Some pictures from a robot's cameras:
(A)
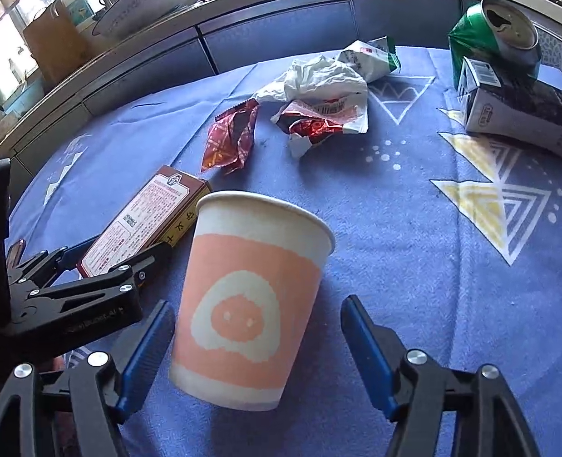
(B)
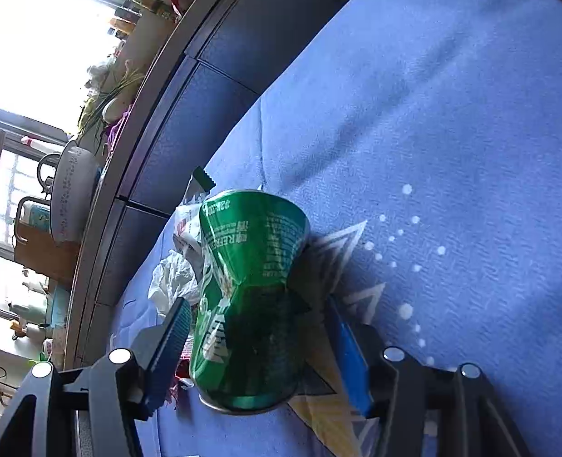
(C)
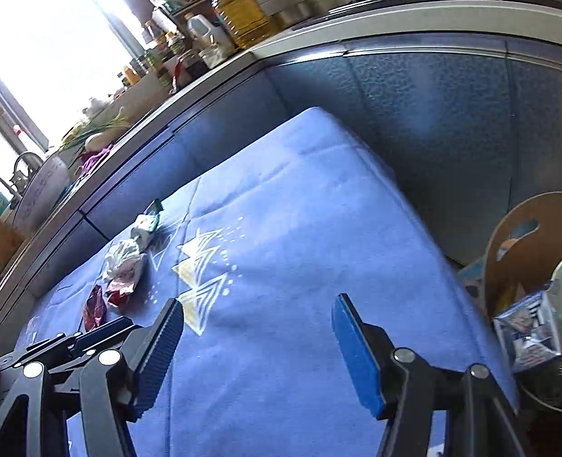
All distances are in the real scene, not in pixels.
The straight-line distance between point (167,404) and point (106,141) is 114.2 centimeters.
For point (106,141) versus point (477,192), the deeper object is point (106,141).
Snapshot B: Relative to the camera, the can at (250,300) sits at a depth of 10.7 centimeters.
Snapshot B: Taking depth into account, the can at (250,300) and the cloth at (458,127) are 11.7 centimeters apart.
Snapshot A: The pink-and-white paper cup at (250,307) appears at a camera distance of 10.0 centimeters.
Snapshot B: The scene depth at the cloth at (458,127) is 9.8 centimeters.
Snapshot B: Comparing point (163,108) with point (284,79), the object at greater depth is point (163,108).
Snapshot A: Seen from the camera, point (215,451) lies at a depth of 11.3 centimeters.
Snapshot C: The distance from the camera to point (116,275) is 37.2 centimeters.
